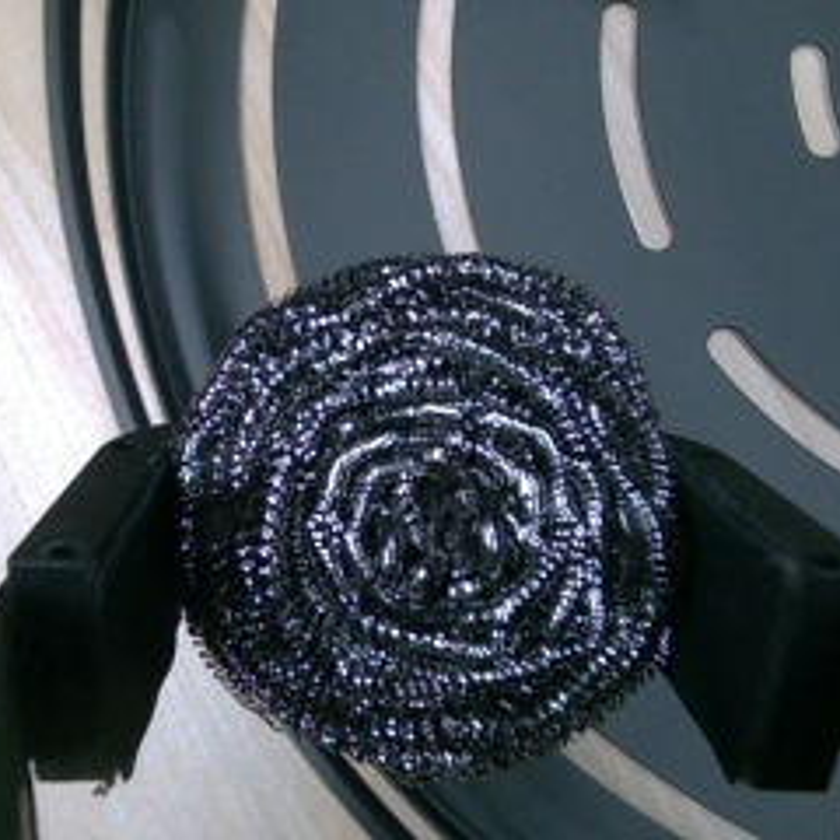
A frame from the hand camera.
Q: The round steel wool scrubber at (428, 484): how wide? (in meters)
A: About 0.045 meters.
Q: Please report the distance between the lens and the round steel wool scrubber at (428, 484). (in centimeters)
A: The camera is 6.5 centimeters from the round steel wool scrubber at (428, 484).
